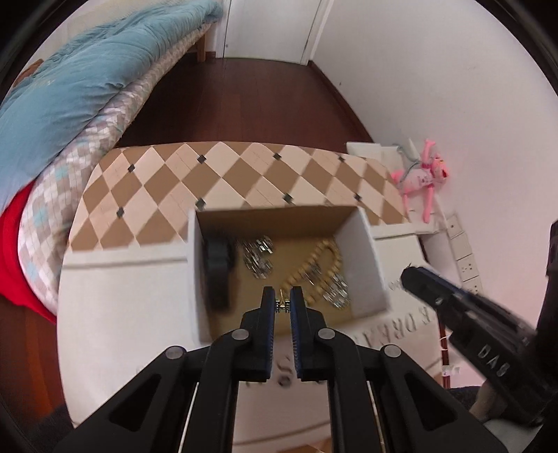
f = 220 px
### Next, the distance between the open white cardboard box at column 195, row 279 and the point at column 137, row 223. Use centimeters. Number only.
15.1

### How far does the camera sit from the printed white cloth at column 122, row 314? Use centimeters. Number only.
18.9

### The point at column 436, row 127 to the printed white cloth at column 122, row 314, how far? Use centimeters. Number only.
112.0

### Which is nearer in depth, the point at column 293, row 178 or the open white cardboard box at column 195, row 279?
open white cardboard box at column 195, row 279

### distance camera the point at column 331, row 277
Use centimeters. Number only.
25.9

### Guess how far the point at column 137, row 223 is from the lens. Use centimeters. Number only.
24.1

### Please report the distance between the lens and the point at column 349, row 296. Use centimeters. Number only.
25.6

### Measure the point at column 331, row 277 to the point at column 217, row 115, straight line. Use centimeters. Number only.
117.3

